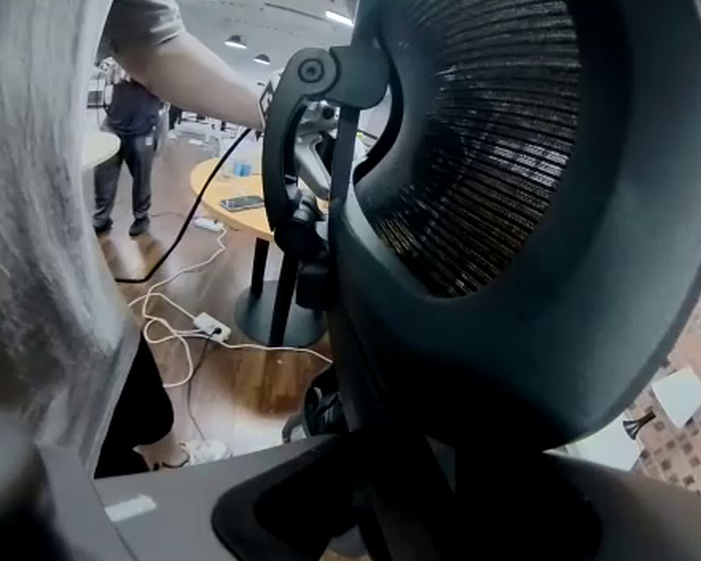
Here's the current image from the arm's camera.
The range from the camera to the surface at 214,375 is 1.034 metres.
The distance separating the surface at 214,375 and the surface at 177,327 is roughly 0.360 metres.
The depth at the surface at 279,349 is 1.254 metres.
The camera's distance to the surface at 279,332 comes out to 1.236 metres.
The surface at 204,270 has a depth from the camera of 1.552 metres.
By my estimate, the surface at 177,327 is 1.168 metres from the camera.
